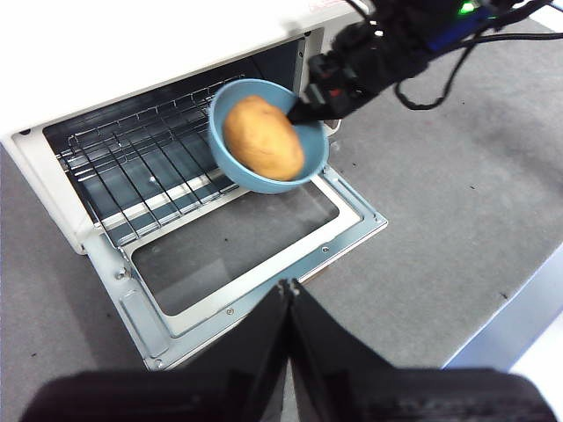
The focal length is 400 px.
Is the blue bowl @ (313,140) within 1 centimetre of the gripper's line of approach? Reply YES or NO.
NO
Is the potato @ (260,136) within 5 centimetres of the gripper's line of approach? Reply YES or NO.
YES
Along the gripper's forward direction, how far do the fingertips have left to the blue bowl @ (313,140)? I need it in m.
Around 0.328 metres forward.
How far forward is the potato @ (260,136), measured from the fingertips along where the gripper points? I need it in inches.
About 11.2 inches along the axis.
